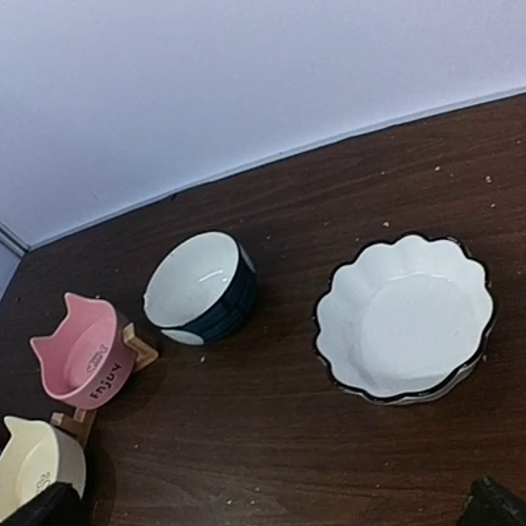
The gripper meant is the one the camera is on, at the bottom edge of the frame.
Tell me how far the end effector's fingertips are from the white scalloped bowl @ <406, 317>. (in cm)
27.4 cm, roughly.
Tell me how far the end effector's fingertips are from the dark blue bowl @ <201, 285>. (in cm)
38.9 cm, roughly.
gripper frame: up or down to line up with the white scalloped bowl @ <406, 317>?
It's down.
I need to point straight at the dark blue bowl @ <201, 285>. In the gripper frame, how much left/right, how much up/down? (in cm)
Move 7.1 cm left and 11.3 cm down.
